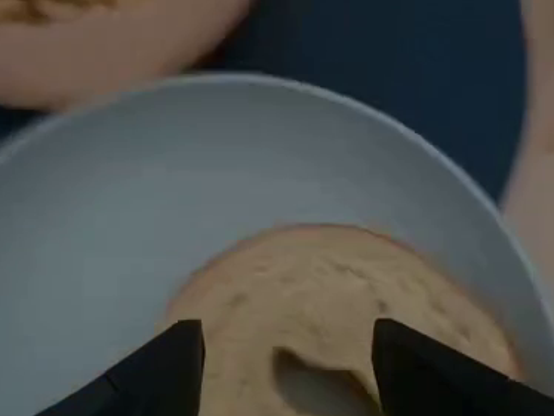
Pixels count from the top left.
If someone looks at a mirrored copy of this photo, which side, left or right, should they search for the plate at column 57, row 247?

right

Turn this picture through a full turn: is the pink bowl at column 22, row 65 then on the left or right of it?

left

